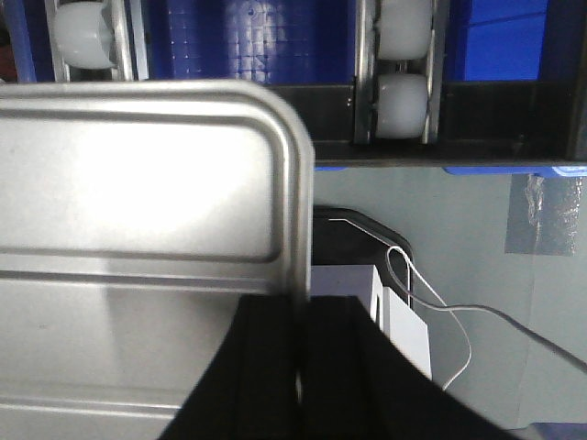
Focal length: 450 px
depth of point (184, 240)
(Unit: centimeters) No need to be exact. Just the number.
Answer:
12
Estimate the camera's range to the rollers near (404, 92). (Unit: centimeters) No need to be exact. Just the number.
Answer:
21
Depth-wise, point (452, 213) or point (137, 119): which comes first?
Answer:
point (137, 119)
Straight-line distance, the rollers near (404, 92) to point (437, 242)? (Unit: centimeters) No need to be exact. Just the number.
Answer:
74
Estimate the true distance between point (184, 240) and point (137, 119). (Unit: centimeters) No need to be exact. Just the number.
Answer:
3
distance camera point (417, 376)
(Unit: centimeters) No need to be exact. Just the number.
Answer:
8
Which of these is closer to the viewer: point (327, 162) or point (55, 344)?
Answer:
point (55, 344)
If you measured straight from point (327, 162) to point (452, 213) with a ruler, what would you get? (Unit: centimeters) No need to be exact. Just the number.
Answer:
73
